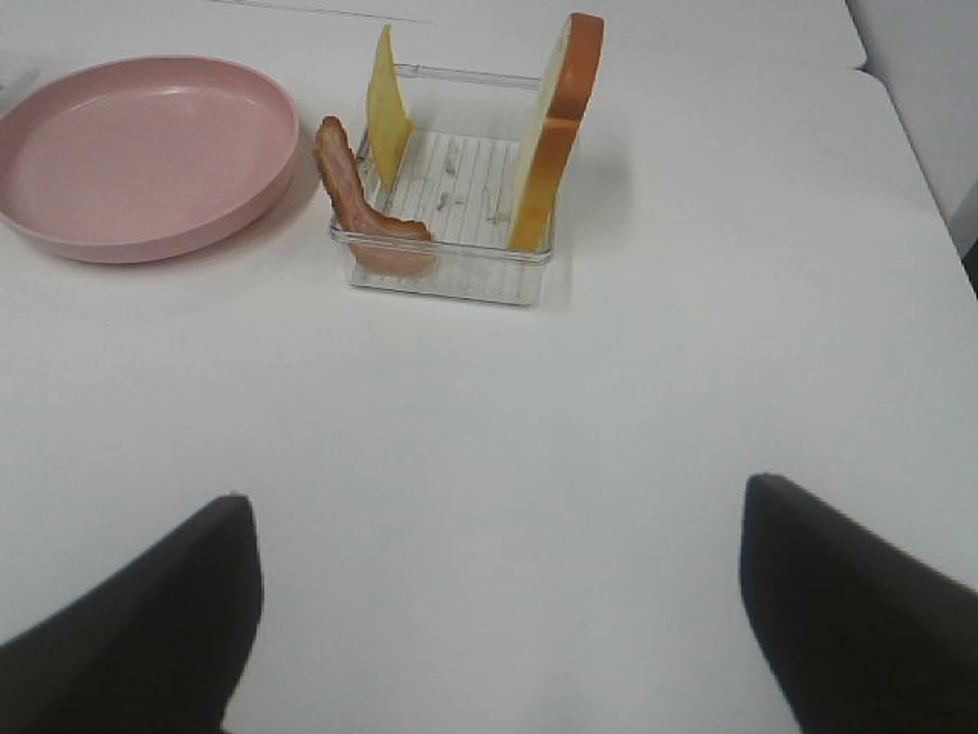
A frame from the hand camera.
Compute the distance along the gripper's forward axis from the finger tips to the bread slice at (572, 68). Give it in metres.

0.340 m.

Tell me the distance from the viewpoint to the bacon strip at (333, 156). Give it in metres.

0.436 m.

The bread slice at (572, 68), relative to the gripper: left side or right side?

Right.

